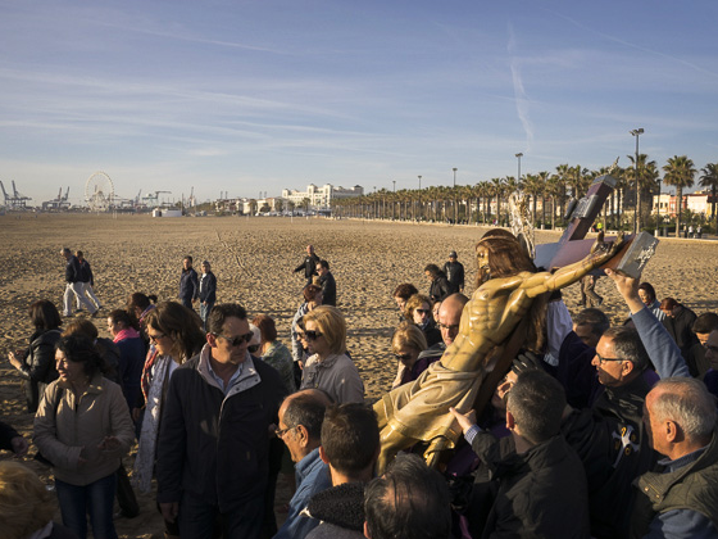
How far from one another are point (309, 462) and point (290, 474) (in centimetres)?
251

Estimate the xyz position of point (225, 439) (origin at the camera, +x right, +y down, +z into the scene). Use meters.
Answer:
(-0.81, 1.02, 3.32)

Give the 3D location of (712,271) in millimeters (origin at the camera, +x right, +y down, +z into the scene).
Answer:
(15081, 84, 23547)

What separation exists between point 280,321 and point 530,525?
39.1 feet

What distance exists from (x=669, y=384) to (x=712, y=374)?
1.80 m

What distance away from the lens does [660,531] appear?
227 cm

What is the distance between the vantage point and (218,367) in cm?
350

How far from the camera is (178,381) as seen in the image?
3.43 metres

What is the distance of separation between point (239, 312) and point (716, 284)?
21.3 metres

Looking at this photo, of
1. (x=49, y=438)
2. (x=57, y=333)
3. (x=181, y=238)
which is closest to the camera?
(x=49, y=438)

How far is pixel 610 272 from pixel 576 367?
1.08 m

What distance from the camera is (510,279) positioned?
2.75m

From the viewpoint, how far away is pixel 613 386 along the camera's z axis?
302 centimetres

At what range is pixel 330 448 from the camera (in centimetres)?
230

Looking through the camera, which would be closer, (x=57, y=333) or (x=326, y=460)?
(x=326, y=460)

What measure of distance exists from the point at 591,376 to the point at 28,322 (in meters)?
13.8

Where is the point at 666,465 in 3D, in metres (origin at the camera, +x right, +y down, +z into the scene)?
(1.30, 0.83, 2.34)

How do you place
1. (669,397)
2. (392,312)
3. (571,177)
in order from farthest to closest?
(571,177) > (392,312) > (669,397)

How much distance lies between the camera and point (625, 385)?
3.00 metres

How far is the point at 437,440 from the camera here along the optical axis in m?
2.87

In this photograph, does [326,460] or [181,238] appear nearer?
[326,460]

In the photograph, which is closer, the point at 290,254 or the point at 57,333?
the point at 57,333

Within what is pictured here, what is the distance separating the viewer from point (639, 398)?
290 cm
